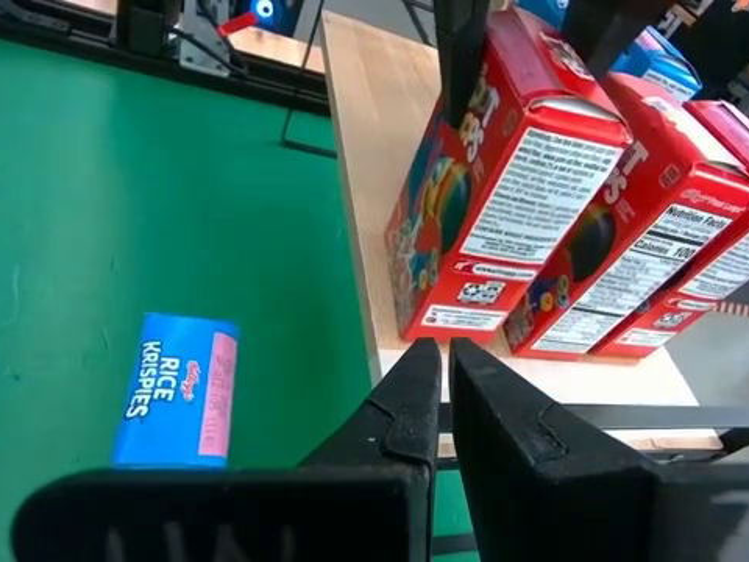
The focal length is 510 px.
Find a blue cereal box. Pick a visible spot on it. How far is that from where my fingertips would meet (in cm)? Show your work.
Where the fingertips would meet: at (453, 367), depth ~ 10.9 cm
Blue cereal box: at (178, 405), depth ~ 19.5 cm
Forward = object depth - fingertip depth = 19.5 - 10.9 = 8.6 cm
Right of the fingertips ~ -9.7 cm
Down from the fingertips ~ 2.9 cm
Straight-line distance = sqrt(forward**2 + right**2 + down**2) = sqrt(8.6**2 + (-9.7)**2 + 2.9**2) = 13.3 cm
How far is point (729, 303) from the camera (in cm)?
246.0
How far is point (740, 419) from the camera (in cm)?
24.0
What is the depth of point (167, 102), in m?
0.510
